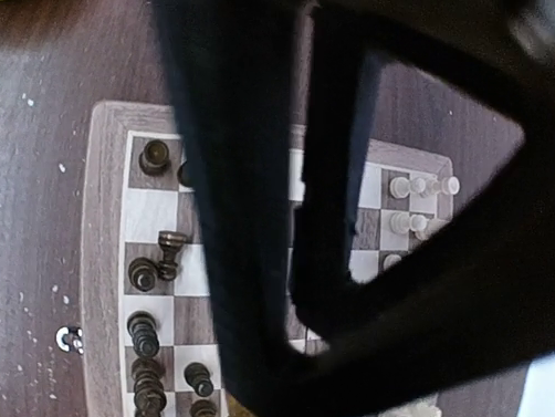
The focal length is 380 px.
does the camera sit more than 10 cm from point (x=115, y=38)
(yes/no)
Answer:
yes
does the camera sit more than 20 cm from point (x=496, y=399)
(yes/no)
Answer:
yes
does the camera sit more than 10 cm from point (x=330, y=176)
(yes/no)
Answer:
no
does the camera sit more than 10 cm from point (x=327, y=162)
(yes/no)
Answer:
no
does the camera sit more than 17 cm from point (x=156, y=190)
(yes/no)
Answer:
yes
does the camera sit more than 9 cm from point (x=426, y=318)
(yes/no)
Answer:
no
